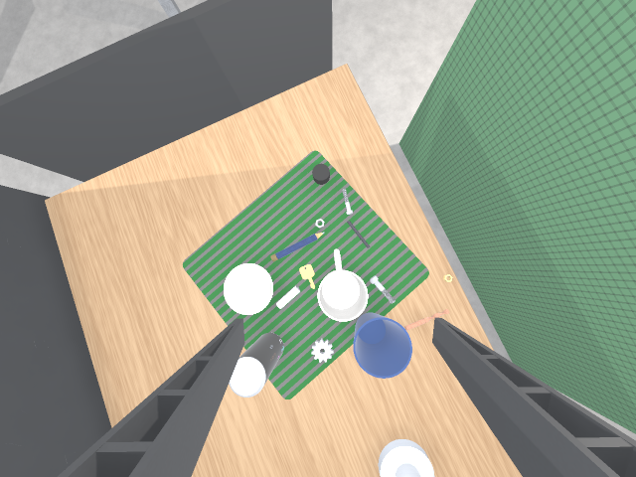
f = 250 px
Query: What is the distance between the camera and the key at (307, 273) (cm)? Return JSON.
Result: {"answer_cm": 47.5}
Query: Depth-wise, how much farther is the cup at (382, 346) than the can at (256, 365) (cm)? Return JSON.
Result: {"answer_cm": 9.8}
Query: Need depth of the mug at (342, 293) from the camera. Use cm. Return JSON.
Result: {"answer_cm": 46.5}
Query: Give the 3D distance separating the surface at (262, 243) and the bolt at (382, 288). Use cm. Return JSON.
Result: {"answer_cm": 24.5}
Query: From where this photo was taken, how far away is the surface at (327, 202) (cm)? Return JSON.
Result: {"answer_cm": 49.1}
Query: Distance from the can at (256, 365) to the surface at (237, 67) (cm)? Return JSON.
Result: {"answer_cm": 59.2}
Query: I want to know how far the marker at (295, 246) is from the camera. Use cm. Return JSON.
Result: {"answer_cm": 47.2}
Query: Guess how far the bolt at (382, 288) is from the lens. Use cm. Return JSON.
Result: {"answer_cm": 45.4}
